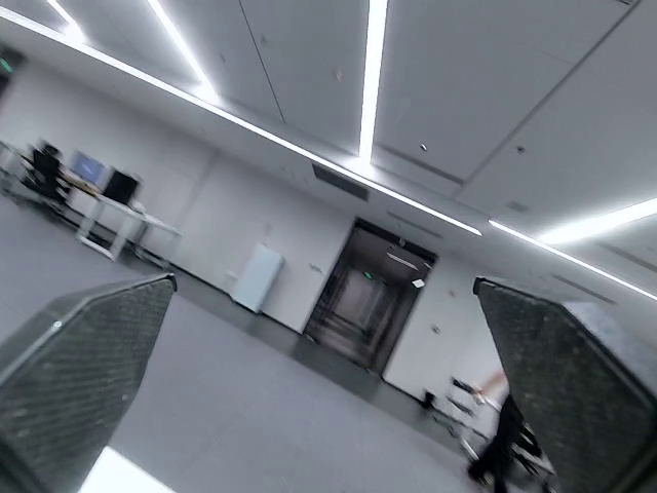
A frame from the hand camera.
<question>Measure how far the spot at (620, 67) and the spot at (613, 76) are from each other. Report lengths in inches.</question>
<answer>Straight line: 2.5 inches.</answer>
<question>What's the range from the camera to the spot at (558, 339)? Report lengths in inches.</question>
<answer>Depth: 2.5 inches.</answer>
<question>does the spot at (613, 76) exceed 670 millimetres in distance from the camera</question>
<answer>Yes.</answer>
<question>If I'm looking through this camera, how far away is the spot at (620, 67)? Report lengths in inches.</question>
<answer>That's 61.0 inches.</answer>
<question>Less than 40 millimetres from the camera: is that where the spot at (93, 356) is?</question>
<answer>No.</answer>
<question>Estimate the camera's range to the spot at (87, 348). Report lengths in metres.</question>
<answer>That's 0.058 metres.</answer>
